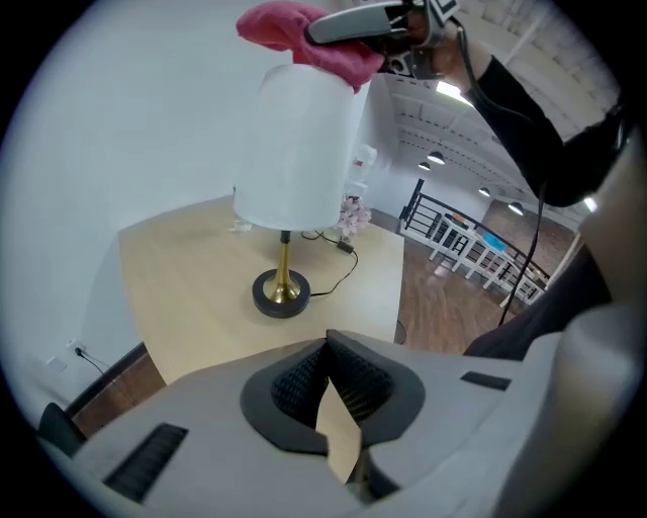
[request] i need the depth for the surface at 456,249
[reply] About 2778 mm
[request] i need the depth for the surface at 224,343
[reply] About 224 mm
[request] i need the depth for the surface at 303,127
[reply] About 122 mm
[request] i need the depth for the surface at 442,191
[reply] About 3824 mm
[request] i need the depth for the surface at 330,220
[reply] About 187 mm
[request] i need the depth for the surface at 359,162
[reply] About 1662 mm
